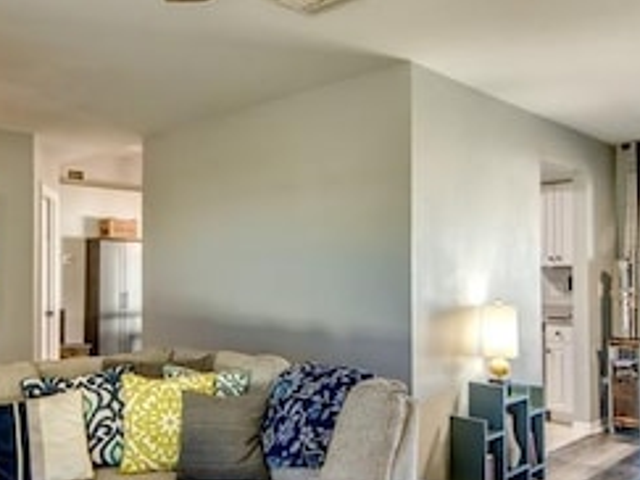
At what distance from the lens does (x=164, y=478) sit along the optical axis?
9.00 feet

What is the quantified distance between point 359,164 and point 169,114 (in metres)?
1.59

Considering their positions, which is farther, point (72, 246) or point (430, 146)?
point (72, 246)

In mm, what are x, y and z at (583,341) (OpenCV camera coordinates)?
(2192, 858, 5656)

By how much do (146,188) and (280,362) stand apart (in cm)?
268

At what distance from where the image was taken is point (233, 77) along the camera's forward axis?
12.6ft

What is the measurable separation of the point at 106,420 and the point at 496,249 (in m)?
2.64

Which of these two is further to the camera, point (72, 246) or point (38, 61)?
point (72, 246)

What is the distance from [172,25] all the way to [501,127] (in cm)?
235

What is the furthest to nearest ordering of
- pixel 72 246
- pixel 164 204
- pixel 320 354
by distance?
1. pixel 72 246
2. pixel 164 204
3. pixel 320 354

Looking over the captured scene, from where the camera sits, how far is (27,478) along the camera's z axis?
258cm

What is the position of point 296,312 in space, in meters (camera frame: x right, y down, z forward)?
(-0.15, 0.45, 4.10)

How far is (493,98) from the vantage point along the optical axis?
4.38 m

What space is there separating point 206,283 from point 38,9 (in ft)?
7.68

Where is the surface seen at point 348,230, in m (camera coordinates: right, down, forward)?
(0.16, -0.05, 3.83)

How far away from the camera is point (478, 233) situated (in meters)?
4.14

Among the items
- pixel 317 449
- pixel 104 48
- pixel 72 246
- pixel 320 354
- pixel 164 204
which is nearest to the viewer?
pixel 317 449

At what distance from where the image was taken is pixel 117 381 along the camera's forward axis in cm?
295

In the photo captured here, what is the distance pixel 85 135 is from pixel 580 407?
184 inches

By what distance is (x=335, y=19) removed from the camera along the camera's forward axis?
3005mm

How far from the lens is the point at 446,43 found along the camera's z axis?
132 inches

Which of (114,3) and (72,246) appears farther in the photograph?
(72,246)

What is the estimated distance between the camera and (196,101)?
4.34 meters
